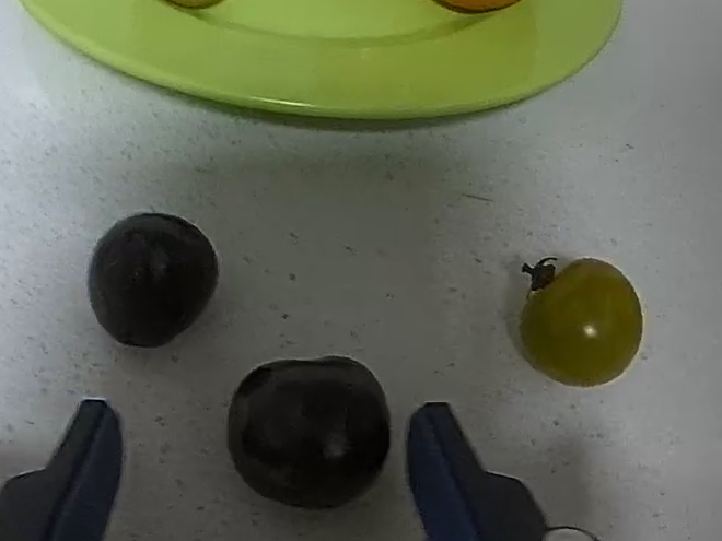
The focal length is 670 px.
Before I do anything, I need to know how wide the glossy dark fruit at pixel [311, 428] is. In millimetres, please. 29
how far apart the green tomato at pixel [584, 310] and the glossy dark fruit at pixel [311, 428]
In millimetres, please. 62
What is the distance between the camera and the glossy dark fruit at pixel [311, 428]? In millimetres, please. 110
Which is at a greater distance from the camera, the green tomato at pixel [584, 310] or the lime-green plate? lime-green plate
